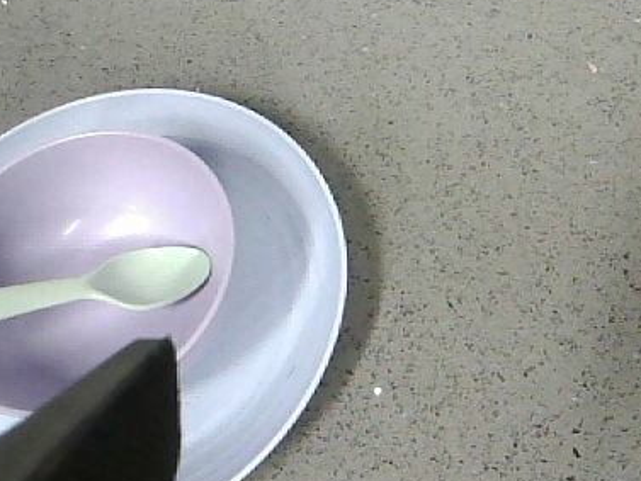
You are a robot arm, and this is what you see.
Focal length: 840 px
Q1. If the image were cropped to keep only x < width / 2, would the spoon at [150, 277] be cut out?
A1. no

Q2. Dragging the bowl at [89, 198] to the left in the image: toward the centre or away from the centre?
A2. away from the centre

